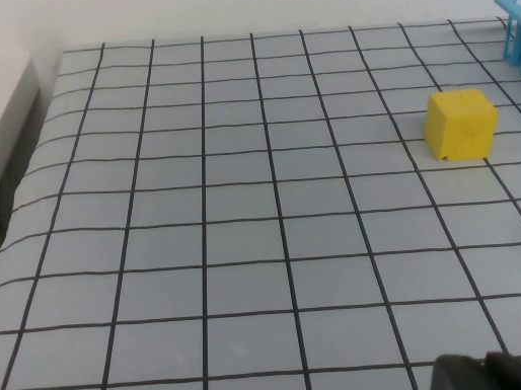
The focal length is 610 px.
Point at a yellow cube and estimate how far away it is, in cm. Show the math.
Position in the image: (459, 123)
Edge pixels: (425, 125), (496, 125)
Size in the image = 496 - 425 = 71 px
Real size ≈ 5.1 cm
Depth = focal length * real size / size in the image = 610 * 5.1 / 71 = 43.8 cm
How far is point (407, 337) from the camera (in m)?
0.326
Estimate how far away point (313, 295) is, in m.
0.354
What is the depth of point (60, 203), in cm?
43.8
